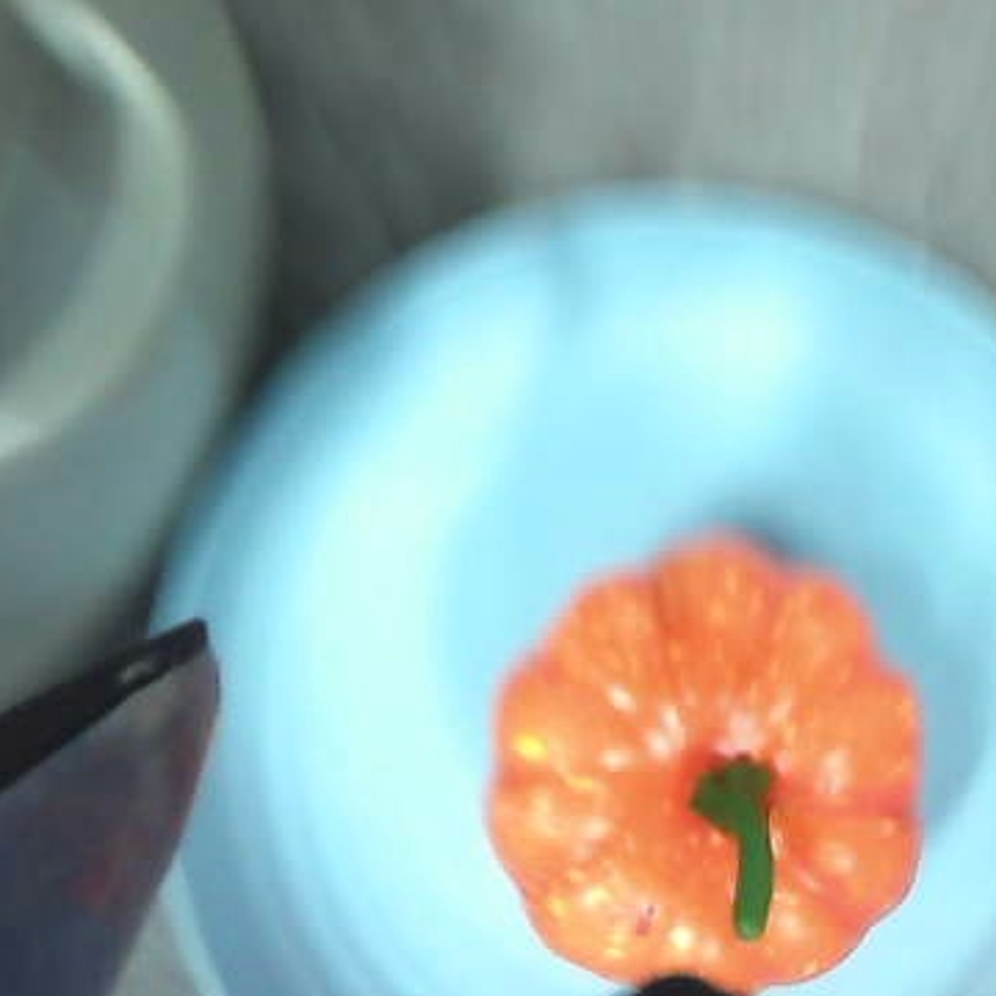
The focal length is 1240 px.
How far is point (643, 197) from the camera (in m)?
0.295
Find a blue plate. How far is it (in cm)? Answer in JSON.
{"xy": [610, 374], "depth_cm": 28.1}
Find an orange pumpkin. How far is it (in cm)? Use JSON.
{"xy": [706, 737], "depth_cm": 20.7}
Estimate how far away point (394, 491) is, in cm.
27.6
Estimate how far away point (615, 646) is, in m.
0.213
